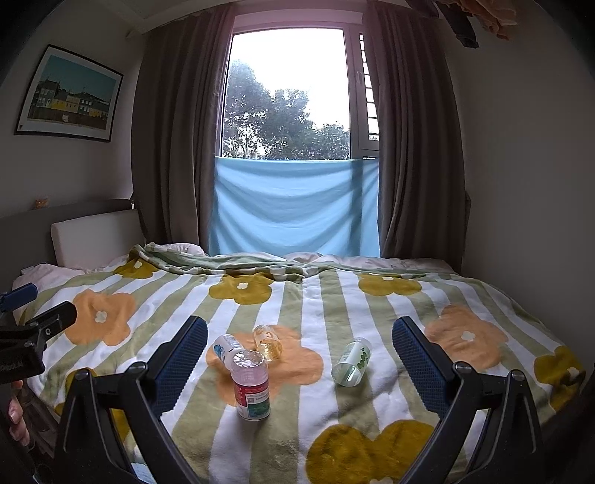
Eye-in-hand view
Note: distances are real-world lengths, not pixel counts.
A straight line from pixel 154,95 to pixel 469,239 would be 218 cm long.
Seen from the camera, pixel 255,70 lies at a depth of 111 cm.
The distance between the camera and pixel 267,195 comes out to 129 cm.
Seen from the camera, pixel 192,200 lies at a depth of 114 cm.
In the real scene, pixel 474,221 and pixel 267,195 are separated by 125 cm, point to point.
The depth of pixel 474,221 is 108 cm.
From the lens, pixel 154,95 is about 100 cm away.
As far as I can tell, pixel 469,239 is 114 cm from the camera.
